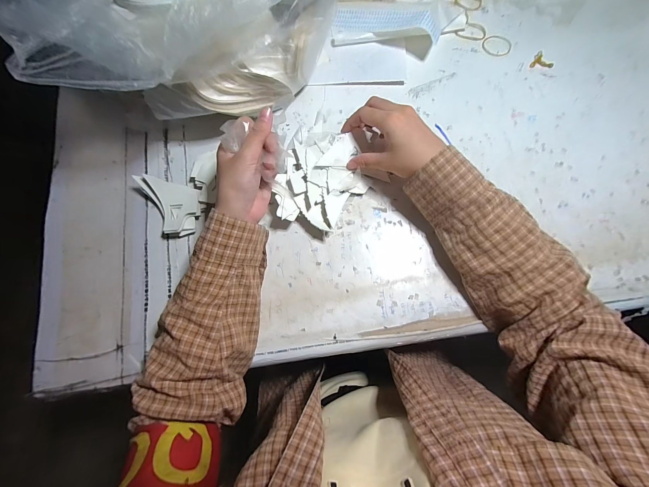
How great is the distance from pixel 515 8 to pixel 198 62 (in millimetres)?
504

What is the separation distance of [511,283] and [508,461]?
155 mm

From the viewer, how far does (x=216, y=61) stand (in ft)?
0.989

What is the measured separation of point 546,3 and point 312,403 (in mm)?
681

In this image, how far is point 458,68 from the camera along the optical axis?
1.359 feet

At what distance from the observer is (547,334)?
26.2cm

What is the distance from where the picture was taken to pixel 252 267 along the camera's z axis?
0.304 m

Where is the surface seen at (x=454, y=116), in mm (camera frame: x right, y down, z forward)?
(186, -182, 394)

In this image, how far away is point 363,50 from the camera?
16.69 inches

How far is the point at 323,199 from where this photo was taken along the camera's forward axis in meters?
0.347

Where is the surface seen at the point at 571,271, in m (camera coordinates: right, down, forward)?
(0.236, 0.027, 0.262)

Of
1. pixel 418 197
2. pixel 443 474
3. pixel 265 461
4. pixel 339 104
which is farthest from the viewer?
pixel 339 104

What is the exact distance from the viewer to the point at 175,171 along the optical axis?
0.391 meters

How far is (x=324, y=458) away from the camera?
21.0cm

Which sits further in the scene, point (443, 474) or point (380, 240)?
point (380, 240)

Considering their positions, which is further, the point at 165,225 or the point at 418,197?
the point at 165,225

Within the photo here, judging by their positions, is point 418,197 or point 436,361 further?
point 436,361

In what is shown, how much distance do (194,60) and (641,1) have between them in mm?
692

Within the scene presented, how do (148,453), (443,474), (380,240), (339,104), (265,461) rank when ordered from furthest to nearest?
(339,104) > (380,240) > (148,453) > (265,461) > (443,474)

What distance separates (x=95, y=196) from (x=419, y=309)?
0.464m

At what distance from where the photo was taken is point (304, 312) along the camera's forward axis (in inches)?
13.22

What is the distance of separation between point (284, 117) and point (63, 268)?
0.361 metres

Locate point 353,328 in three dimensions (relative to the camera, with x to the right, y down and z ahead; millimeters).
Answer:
(35, 103, 330)
